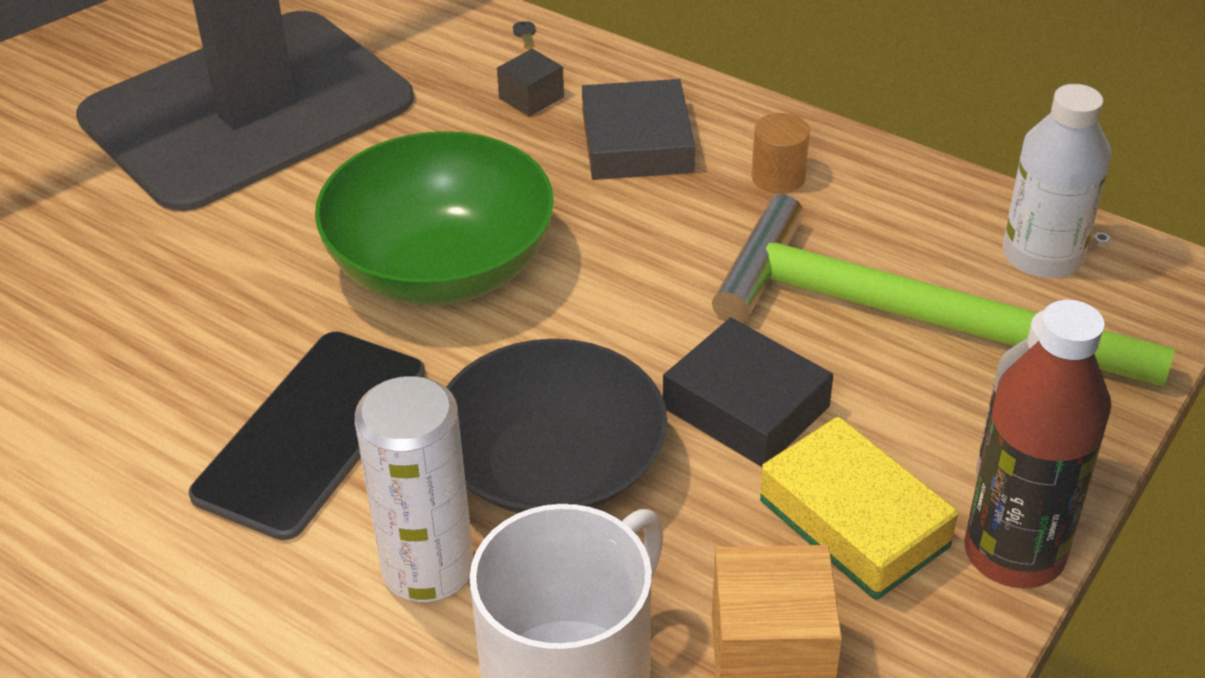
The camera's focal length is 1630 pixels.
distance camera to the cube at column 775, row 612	84 centimeters
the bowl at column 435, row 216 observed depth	116 centimeters
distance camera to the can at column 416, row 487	85 centimeters
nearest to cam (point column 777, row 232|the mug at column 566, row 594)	the mug at column 566, row 594
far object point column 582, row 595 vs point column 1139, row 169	point column 1139, row 169
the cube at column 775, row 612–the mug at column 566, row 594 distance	12 centimeters
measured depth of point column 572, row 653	78 centimeters
